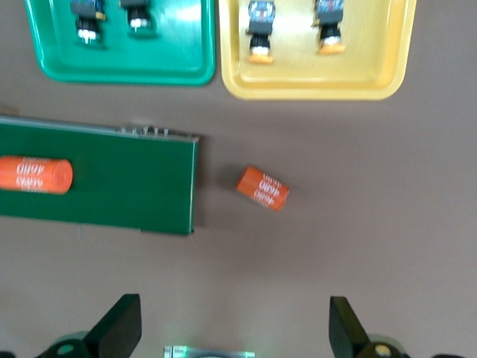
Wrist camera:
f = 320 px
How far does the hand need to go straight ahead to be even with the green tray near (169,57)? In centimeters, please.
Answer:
Approx. 34.2 centimeters
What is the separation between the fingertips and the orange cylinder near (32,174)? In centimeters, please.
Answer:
Approx. 41.2 centimeters
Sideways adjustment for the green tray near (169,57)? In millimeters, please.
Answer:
120 millimeters to the left
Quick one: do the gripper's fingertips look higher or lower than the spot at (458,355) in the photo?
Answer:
Higher
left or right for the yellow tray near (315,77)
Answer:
Right
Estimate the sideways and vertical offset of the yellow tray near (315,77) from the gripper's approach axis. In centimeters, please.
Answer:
9.9 centimeters to the right, 18.7 centimeters up
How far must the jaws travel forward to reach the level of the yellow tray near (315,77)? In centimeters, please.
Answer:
Approx. 35.0 centimeters
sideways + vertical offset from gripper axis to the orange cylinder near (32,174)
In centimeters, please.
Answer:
29.6 centimeters to the left, 4.5 centimeters up
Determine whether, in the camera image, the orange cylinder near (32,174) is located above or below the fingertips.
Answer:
Above
